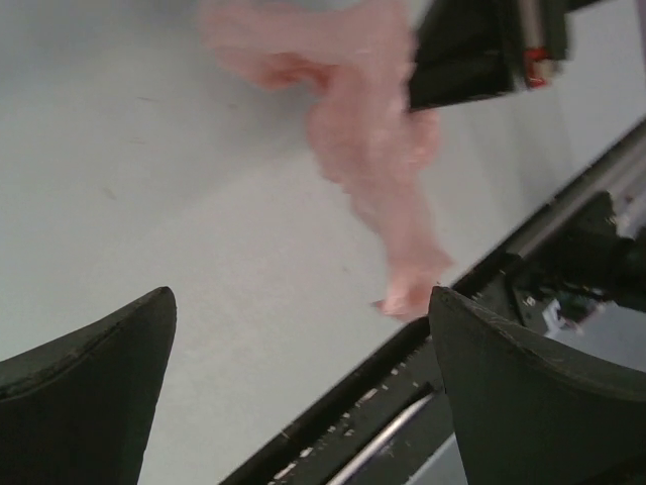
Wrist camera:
The z-distance from the camera to the spot at x=568, y=107 is 501 millimetres.
Measured from the camera, the spot at x=505, y=266 is 482 millimetres away.
Between the spot at x=362, y=76 and the spot at x=625, y=200, the greater distance from the camera belongs to the spot at x=625, y=200.
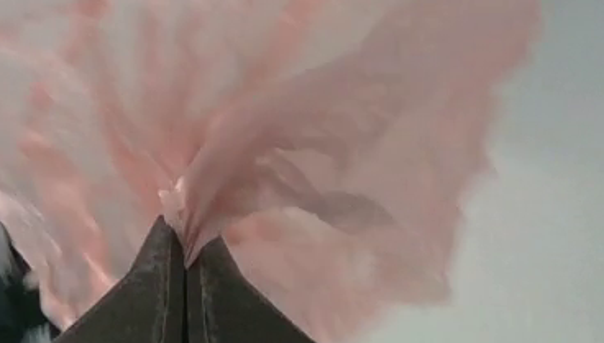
The z-distance from the camera to the spot at x=215, y=261 is 111 millimetres.
Measured from the camera, the spot at x=5, y=307 is 589 millimetres away.
Between the spot at x=243, y=283 and the spot at x=594, y=274, the greater distance from the camera belongs to the spot at x=594, y=274.
